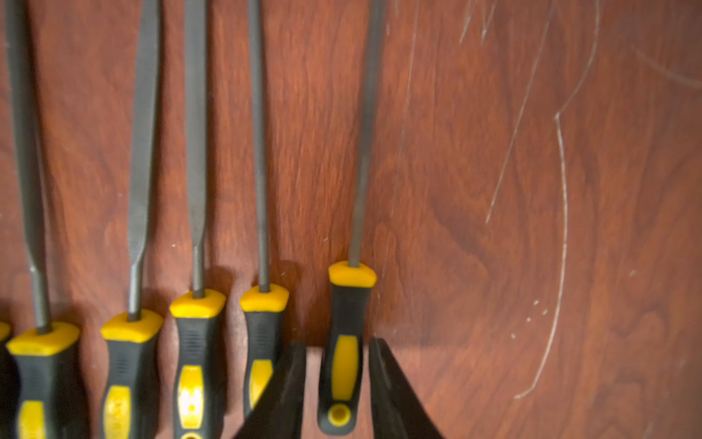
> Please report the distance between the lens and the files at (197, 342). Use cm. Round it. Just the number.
9
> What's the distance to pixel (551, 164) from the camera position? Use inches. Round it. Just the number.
4
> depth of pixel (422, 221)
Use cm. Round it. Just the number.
9
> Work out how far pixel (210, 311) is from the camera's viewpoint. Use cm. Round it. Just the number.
9
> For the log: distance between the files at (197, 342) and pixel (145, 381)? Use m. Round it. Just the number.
0.03
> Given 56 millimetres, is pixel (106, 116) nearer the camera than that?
No
